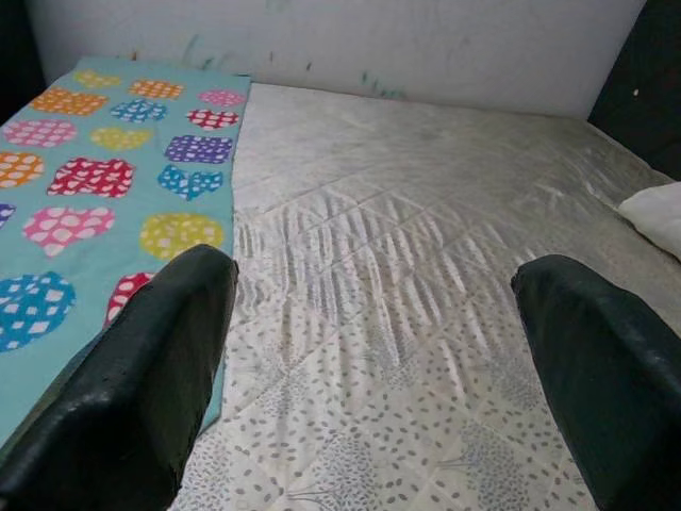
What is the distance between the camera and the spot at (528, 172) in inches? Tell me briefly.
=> About 45.0 inches from the camera.
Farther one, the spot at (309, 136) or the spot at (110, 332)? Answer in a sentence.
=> The spot at (309, 136) is farther.
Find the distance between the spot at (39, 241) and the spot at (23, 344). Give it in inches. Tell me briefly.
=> ~8.1 inches
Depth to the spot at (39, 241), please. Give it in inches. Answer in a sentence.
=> Its depth is about 25.1 inches.
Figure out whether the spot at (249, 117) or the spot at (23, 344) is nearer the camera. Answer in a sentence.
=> The spot at (23, 344) is in front.
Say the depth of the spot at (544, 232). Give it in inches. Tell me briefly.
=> 35.3 inches from the camera.
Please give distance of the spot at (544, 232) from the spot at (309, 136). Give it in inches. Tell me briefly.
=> approx 23.6 inches
